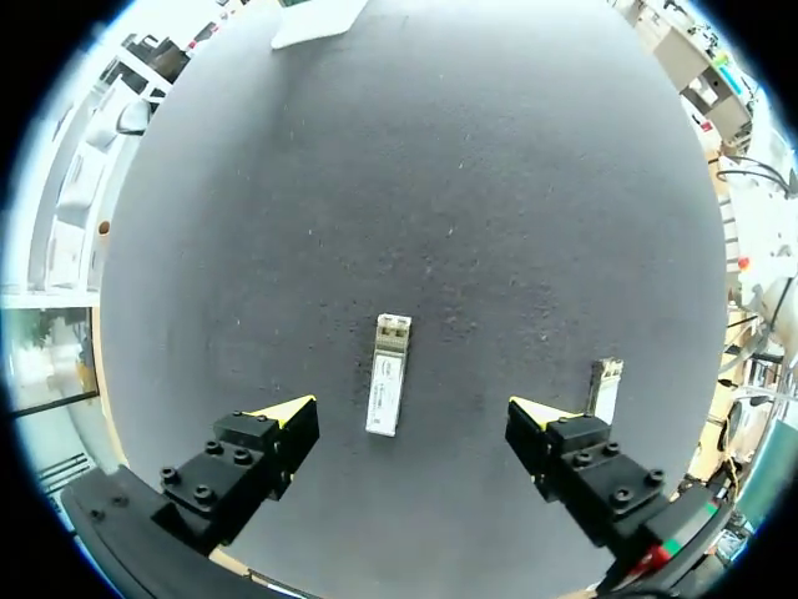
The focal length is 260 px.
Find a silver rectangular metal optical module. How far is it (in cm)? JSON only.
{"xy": [389, 374], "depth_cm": 10.9}
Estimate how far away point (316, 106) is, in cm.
12.3
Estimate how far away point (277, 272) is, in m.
0.122
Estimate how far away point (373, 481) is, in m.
0.116
